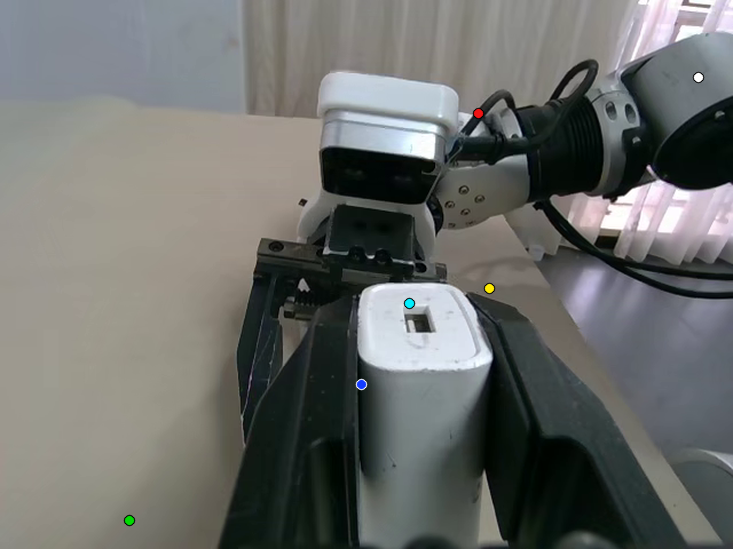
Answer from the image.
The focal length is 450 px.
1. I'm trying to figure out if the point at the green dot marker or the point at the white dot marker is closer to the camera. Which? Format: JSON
{"answer": "point at the green dot marker"}
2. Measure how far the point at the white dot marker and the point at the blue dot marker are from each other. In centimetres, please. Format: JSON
{"answer_cm": 25.9}
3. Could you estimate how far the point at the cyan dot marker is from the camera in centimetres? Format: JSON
{"answer_cm": 8.8}
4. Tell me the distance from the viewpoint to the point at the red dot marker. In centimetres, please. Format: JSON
{"answer_cm": 23.8}
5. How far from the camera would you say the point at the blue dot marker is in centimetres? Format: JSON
{"answer_cm": 7.2}
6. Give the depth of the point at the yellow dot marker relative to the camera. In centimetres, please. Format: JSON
{"answer_cm": 29.8}
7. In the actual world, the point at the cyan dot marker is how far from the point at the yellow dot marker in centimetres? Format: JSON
{"answer_cm": 22.2}
